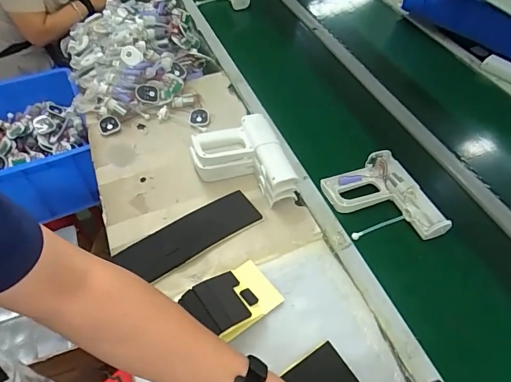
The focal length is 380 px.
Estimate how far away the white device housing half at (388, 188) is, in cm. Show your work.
Edge pixels: (370, 154), (440, 235)
Real span ≈ 22.6 cm
Apparent span = sqrt((440 - 370)^2 + (235 - 154)^2) = 107 px
Depth = focal length * real span / apparent span = 380 * 22.6 / 107 = 80.3 cm
